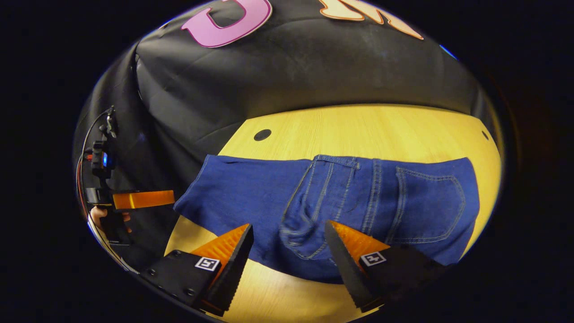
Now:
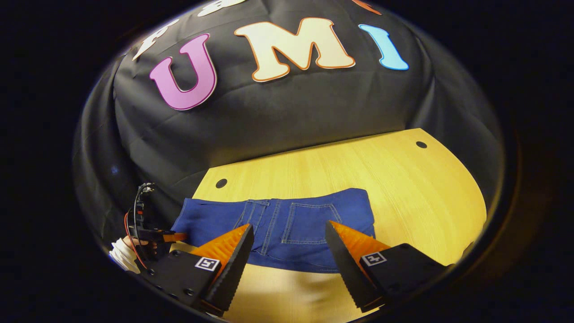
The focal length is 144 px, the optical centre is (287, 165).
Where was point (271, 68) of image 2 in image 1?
[342, 11]
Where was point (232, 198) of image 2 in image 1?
[279, 155]
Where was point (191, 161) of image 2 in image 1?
[224, 109]
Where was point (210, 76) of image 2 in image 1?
[264, 8]
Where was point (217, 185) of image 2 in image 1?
[256, 138]
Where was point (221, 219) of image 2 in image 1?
[260, 187]
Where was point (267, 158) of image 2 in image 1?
[331, 109]
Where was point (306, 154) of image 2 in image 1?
[383, 110]
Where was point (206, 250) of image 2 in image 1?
on the gripper
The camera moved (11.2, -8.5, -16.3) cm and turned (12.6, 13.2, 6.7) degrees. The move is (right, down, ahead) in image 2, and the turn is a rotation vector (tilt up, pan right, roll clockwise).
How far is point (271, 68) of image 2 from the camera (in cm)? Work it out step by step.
In image 1: (342, 11)
Lens distortion: too large to triangulate
Depth: about 38.0 cm
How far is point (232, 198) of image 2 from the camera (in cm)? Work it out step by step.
In image 1: (279, 155)
Lens distortion: too large to triangulate
Depth: about 50.1 cm
